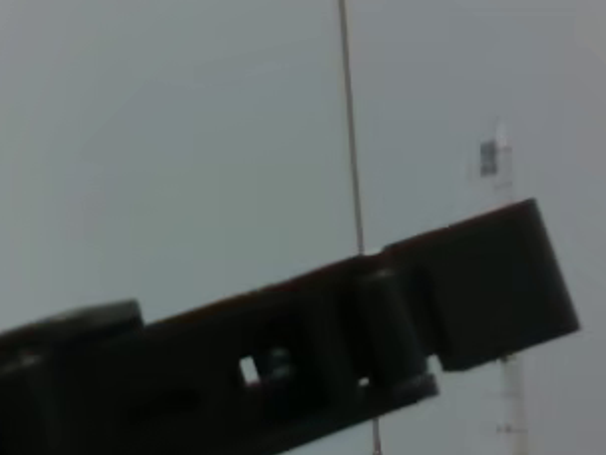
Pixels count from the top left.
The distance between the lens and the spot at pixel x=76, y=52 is twenty-five inches.
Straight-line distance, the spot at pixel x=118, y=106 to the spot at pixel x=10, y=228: four inches.
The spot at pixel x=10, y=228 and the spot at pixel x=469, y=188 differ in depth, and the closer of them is the spot at pixel x=469, y=188.
